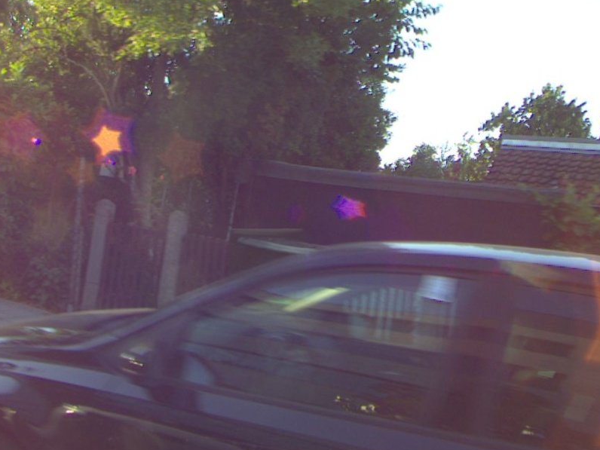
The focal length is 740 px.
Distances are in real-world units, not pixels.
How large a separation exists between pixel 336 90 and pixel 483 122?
29307 mm

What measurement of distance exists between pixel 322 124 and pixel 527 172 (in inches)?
240

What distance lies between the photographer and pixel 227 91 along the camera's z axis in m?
9.26

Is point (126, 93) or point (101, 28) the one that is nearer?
point (101, 28)

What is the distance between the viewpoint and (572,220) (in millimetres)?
8645

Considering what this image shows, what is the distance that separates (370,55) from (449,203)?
377 cm

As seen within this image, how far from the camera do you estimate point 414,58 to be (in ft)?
44.6

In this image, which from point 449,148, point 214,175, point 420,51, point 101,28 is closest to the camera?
point 101,28

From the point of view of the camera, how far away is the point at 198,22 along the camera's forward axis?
8181 mm

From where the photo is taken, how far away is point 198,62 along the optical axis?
833 cm

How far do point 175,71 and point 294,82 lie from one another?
161 centimetres

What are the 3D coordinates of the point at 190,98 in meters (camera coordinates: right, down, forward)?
(-1.51, -1.67, 9.98)

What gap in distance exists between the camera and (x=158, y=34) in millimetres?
7403

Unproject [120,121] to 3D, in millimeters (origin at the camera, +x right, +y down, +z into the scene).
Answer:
(-2133, -1182, 8606)

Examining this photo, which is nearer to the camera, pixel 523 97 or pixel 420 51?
pixel 420 51

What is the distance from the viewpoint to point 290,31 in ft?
29.0

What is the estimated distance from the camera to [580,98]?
37.4 meters

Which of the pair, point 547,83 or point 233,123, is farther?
point 547,83

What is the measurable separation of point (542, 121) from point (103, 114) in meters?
31.6

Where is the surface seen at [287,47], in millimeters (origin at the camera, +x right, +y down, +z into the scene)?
(-166, -2065, 8994)

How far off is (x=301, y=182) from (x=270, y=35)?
84.4 inches

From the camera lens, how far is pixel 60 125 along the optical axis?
30.7ft

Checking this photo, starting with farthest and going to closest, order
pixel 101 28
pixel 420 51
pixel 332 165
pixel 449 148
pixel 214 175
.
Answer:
1. pixel 449 148
2. pixel 420 51
3. pixel 332 165
4. pixel 214 175
5. pixel 101 28
